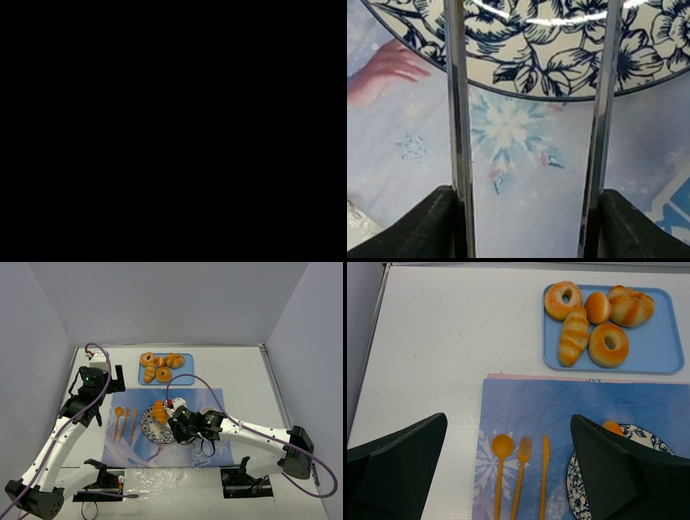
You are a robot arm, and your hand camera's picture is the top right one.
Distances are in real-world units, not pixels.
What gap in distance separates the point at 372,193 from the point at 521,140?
86mm

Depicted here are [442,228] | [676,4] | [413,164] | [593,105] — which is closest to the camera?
[442,228]

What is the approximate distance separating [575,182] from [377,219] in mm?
109

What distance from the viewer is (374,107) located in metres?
0.261

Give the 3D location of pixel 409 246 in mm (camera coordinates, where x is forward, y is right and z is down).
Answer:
(99, -21, 22)

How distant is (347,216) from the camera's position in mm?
283

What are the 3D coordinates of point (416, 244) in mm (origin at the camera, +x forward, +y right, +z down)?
(100, -20, 22)

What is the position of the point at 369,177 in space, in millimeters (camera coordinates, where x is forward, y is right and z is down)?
(272, -78, 25)

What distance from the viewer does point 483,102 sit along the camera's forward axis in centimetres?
25.1

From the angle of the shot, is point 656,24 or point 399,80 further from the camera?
point 399,80

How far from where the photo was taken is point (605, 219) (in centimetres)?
12.7

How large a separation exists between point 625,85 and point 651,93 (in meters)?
0.022

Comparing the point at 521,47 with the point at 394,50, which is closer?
the point at 521,47

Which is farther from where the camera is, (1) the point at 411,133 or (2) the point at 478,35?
(1) the point at 411,133

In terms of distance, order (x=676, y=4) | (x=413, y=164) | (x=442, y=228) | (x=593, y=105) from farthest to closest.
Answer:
(x=413, y=164) > (x=593, y=105) > (x=676, y=4) > (x=442, y=228)

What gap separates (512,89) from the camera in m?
0.227

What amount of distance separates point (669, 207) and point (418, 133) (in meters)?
0.130

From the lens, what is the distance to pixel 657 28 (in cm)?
22.0

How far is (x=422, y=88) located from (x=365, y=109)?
32 mm

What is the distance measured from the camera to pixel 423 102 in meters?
0.256

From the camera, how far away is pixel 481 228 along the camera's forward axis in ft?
0.887

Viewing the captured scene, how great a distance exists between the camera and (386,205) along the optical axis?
27.5 cm
